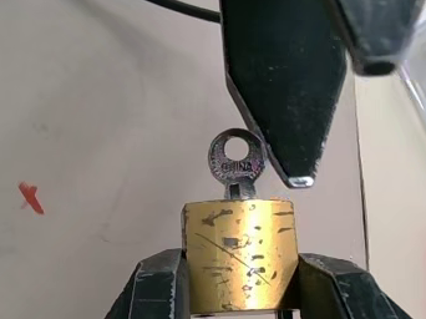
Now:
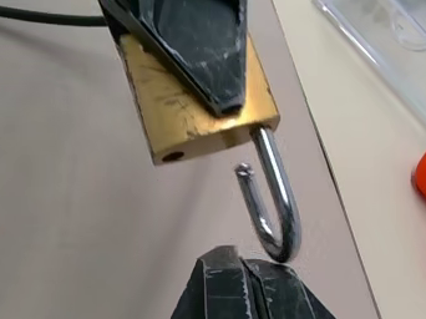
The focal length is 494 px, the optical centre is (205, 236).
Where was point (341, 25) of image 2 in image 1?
[409, 82]
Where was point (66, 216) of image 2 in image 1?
[114, 209]
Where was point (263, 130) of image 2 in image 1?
moved
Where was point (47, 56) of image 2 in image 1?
[132, 47]
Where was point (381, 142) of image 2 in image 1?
[417, 206]
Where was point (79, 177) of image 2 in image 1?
[133, 174]
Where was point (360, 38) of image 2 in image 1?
[424, 99]
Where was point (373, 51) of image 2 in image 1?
out of view
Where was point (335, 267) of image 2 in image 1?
hidden
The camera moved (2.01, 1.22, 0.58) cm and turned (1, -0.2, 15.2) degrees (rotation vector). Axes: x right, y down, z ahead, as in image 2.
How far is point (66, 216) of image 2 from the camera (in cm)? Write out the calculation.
Match in image 1: (114, 209)
Lens distortion: small
Corrected for the turn = (114, 209) rotated by (-1, 0.2, -15.2) degrees = (113, 242)
Parallax in x = 113 − 66 = 47 px
Pixels from centre = 113 − 205 = -92 px
Depth = (focal length × move right − pixels from centre × move ahead) / parallax = (494 × 2.01 − (-92) × 0.58) / 47 = (992.94 − (-53.36)) / 47 = 1046.3 / 47 = 22.3 cm
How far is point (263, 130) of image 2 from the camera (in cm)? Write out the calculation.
Match in image 1: it moved, so can't triangulate
Estimated depth ≈ 8.2 cm
